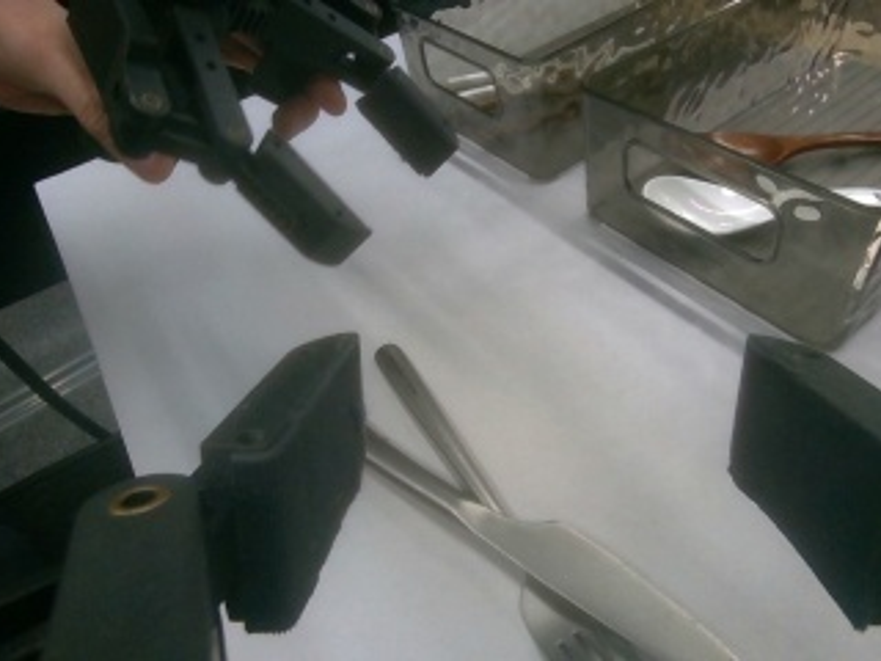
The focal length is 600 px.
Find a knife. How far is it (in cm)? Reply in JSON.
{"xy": [557, 557], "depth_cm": 20.5}
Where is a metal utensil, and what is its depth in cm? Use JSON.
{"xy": [571, 634], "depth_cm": 19.2}
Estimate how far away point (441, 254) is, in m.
0.335
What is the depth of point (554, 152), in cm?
35.6
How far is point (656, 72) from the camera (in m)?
0.317
